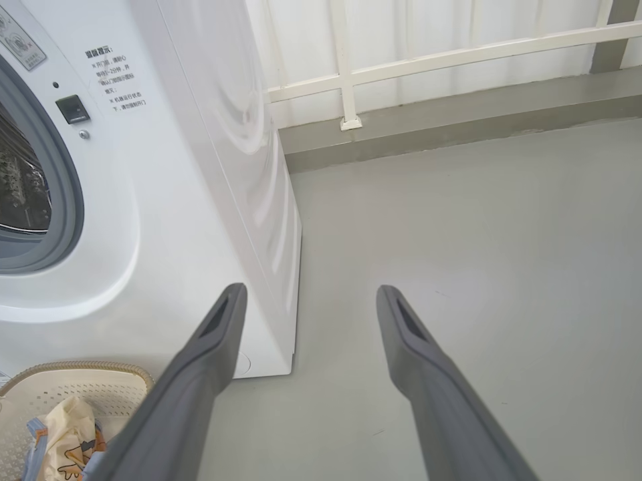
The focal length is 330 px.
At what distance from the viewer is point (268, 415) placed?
1.575ft

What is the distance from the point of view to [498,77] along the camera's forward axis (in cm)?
112.9

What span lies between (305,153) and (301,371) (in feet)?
2.35

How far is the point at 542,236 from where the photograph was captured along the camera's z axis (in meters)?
0.65

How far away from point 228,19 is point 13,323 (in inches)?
19.94

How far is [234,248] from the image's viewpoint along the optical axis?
0.35 meters

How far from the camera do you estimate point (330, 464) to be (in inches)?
16.37

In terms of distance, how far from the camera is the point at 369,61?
3.391ft

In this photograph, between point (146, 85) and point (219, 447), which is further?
point (219, 447)

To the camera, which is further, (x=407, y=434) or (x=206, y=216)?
(x=407, y=434)

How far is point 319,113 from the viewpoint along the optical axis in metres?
1.16

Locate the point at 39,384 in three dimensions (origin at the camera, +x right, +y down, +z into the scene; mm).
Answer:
(-430, 222, 462)

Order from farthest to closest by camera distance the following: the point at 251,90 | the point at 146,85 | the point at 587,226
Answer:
the point at 587,226, the point at 251,90, the point at 146,85

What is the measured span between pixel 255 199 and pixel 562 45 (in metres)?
1.02

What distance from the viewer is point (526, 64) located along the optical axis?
43.23 inches

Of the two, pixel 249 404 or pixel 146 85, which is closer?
pixel 146 85

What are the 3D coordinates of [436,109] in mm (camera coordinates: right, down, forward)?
(381, -435, 1101)

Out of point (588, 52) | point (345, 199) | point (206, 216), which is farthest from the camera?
point (588, 52)

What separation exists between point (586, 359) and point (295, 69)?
3.389 ft

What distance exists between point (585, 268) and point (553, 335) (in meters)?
0.17

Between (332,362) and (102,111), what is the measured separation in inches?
17.86

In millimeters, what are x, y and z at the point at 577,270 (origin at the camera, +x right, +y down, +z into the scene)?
(439, 51, 576)

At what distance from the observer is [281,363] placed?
479 mm
